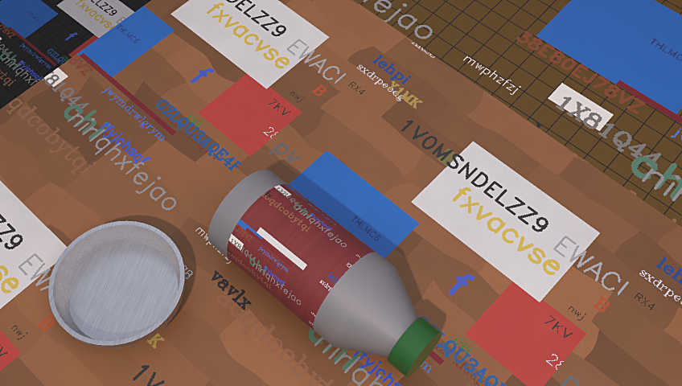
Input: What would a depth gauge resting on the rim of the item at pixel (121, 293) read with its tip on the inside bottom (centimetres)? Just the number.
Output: 1.5
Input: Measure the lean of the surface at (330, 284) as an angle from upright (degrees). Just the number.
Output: 68
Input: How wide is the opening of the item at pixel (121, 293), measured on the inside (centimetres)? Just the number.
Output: 7.1
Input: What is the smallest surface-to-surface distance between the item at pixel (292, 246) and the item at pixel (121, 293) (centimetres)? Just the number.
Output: 1.8
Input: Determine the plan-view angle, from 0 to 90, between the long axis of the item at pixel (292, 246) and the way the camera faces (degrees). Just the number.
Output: 48
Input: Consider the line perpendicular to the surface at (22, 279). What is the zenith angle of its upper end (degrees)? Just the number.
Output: 0
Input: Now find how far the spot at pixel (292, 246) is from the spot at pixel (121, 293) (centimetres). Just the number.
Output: 11.3
